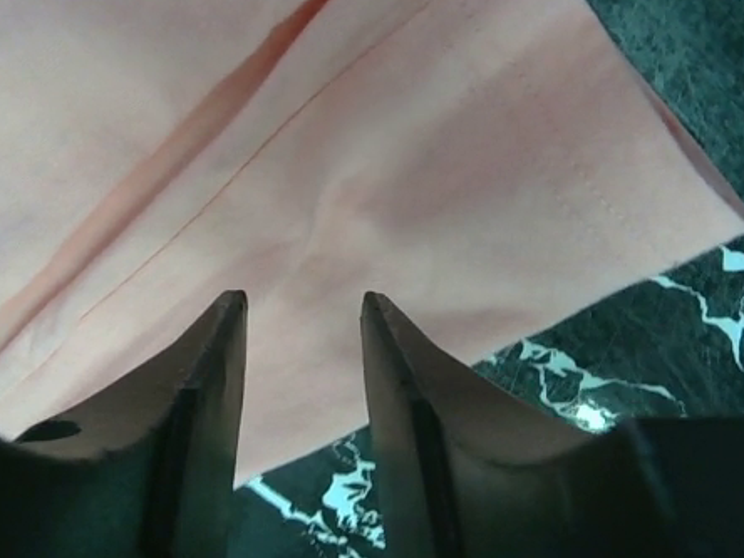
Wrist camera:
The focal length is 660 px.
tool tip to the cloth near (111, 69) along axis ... 5.0 cm
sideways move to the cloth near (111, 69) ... left 4.6 cm
